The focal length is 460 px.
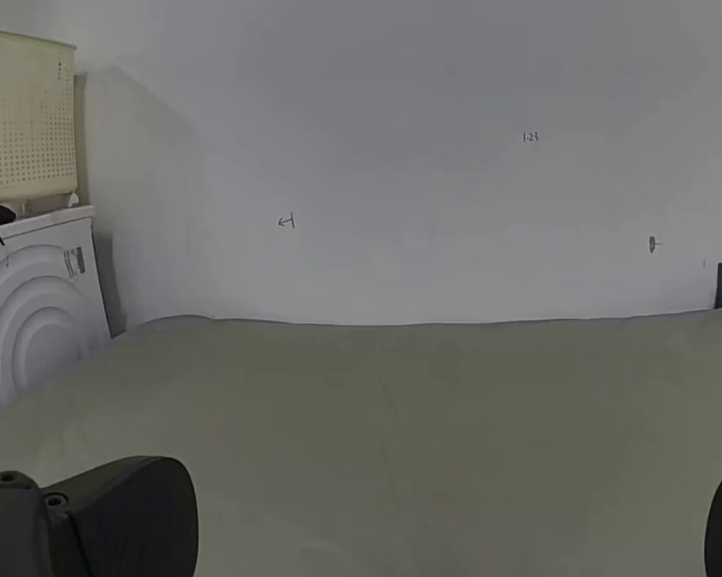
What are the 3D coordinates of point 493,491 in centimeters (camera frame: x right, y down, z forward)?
(15.2, 25.2, 50.8)

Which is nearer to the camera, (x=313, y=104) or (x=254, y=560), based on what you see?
(x=254, y=560)

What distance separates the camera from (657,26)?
869mm

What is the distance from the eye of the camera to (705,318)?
92.4 centimetres

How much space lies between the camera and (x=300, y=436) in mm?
679

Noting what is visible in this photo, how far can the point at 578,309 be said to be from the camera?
3.642 ft

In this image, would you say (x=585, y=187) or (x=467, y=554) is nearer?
(x=467, y=554)

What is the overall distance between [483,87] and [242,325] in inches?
34.74

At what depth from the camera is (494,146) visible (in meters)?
1.050

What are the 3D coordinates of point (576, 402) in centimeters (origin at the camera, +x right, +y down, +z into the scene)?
(34.6, 19.4, 67.6)

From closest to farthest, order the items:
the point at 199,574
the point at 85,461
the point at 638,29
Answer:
the point at 199,574
the point at 85,461
the point at 638,29

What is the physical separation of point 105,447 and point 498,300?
94.7 centimetres

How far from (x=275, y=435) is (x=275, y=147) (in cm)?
76.9

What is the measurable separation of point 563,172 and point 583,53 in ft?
1.048

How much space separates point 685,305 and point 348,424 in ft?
3.245

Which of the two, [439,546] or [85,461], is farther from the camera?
[85,461]

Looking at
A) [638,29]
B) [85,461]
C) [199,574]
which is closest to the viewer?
[199,574]

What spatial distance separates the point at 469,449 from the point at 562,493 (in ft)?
0.504

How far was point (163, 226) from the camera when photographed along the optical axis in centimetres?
129.5

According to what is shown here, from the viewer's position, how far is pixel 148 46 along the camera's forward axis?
3.820 feet

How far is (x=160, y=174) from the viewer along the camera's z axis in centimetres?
125.6

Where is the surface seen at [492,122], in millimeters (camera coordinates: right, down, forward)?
(315, -411, 1035)

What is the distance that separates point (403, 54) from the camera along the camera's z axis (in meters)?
1.035
